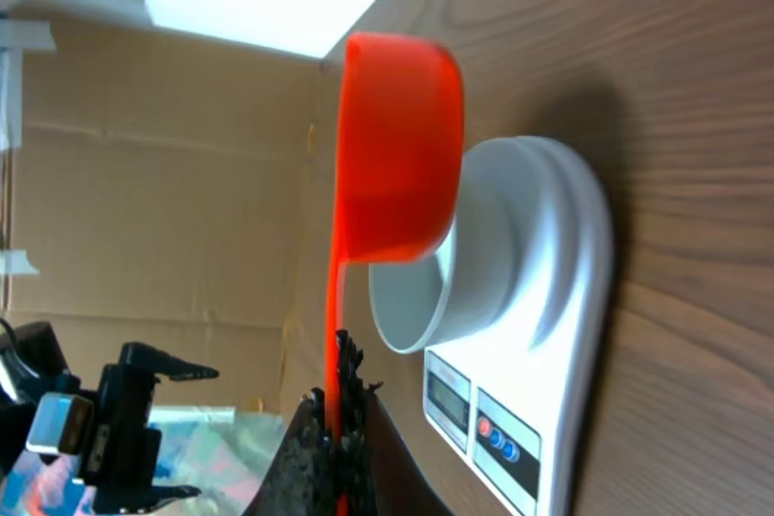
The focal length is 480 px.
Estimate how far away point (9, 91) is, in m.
0.931
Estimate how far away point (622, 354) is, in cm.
23.3
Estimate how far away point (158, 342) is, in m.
1.062
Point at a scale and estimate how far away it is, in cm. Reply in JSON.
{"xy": [508, 374], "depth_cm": 28.0}
